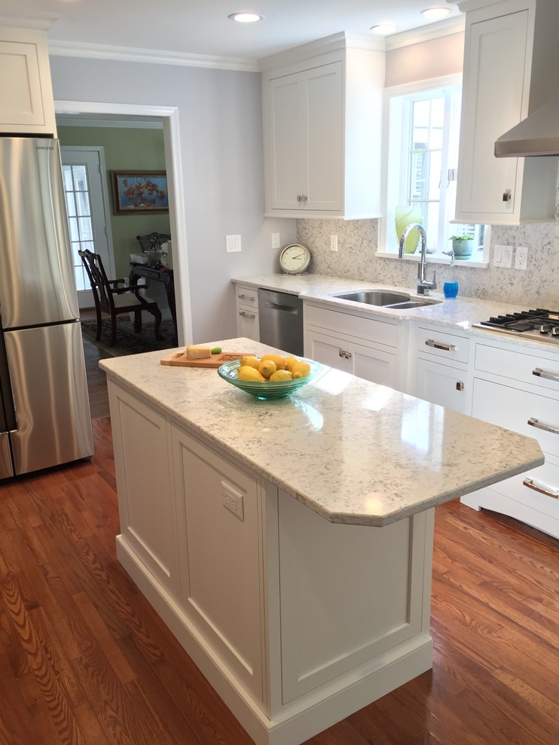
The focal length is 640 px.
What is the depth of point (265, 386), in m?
1.961
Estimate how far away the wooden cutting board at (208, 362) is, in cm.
245.9
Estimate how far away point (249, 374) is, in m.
1.943
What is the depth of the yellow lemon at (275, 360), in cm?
202.5
